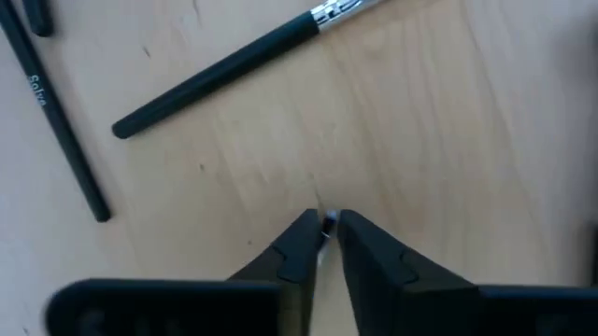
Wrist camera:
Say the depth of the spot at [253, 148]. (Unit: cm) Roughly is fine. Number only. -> 10
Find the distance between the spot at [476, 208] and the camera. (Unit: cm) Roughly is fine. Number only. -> 9
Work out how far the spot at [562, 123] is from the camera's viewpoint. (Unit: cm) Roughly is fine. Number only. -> 9
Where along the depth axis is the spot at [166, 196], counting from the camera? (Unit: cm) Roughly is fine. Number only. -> 10
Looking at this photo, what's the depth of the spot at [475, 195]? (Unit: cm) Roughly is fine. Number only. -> 9
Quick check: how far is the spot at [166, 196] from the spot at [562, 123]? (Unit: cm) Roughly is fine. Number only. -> 13
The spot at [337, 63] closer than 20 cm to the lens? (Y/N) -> Y
